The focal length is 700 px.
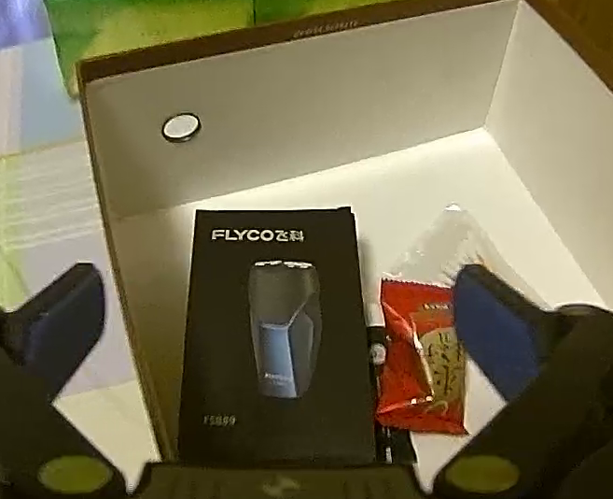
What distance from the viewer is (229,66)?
32.7 centimetres

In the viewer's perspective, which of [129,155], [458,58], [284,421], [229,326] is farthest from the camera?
[458,58]

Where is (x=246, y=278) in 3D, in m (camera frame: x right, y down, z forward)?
(-0.027, 0.013, 0.320)

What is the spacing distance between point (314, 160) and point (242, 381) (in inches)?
6.37

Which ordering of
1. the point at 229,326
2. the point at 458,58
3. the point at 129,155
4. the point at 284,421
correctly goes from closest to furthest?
the point at 284,421 → the point at 229,326 → the point at 129,155 → the point at 458,58

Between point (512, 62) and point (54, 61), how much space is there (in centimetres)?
32.0

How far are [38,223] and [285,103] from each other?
0.531ft

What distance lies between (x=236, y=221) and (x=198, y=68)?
0.249ft

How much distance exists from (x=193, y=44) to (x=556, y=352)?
10.20 inches

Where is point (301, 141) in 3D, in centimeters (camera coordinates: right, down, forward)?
(-0.3, -6.1, 38.9)

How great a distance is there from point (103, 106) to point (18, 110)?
16.2 centimetres

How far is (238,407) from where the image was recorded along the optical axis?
11.19 inches

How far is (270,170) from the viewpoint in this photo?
399mm

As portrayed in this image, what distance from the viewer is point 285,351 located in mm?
300

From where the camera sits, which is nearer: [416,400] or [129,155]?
[416,400]

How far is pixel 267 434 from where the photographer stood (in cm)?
27.9

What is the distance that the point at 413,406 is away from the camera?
310mm

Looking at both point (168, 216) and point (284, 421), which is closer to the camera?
point (284, 421)

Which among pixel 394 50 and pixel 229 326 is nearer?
pixel 229 326

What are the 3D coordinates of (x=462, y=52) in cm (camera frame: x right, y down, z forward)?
(8.9, -10.9, 37.8)

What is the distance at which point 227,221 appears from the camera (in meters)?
0.338

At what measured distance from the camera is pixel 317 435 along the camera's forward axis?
0.280 m

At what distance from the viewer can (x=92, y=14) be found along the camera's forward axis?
15.71 inches
